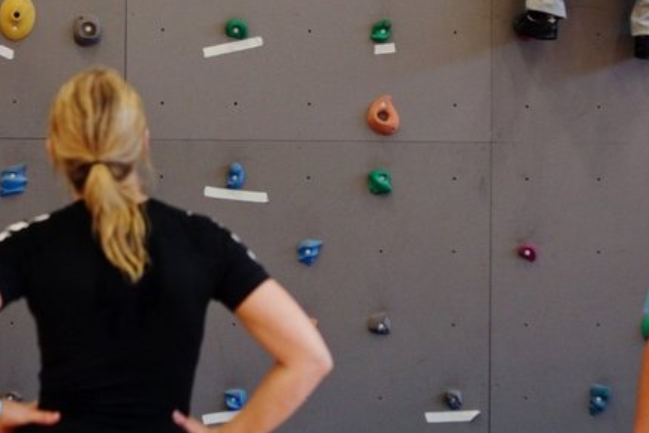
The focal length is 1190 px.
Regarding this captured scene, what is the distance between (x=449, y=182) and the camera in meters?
4.42

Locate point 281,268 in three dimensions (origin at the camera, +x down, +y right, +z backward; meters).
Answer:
(0.19, -0.16, -4.39)

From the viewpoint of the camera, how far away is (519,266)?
446cm

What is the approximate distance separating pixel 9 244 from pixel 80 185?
15 centimetres

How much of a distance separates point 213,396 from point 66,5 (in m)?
1.52

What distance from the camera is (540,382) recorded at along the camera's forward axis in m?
4.48

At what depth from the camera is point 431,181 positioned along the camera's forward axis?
14.5 feet

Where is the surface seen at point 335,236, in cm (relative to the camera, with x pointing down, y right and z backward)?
(7, 4, -440)

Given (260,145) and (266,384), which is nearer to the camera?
(266,384)

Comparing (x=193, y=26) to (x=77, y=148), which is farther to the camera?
(x=193, y=26)

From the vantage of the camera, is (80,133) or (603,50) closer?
(80,133)

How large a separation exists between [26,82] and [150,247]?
250 cm

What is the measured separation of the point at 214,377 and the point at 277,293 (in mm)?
2342

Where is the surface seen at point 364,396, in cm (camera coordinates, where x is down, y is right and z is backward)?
(65, 14, -443)

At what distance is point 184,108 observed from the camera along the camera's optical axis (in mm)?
4331

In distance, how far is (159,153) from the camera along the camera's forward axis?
14.3 ft

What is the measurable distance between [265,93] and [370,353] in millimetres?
1025

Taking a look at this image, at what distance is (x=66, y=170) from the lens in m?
2.02

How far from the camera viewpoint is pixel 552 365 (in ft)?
14.7

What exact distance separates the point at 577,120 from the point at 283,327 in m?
2.60

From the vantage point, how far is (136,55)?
4311mm
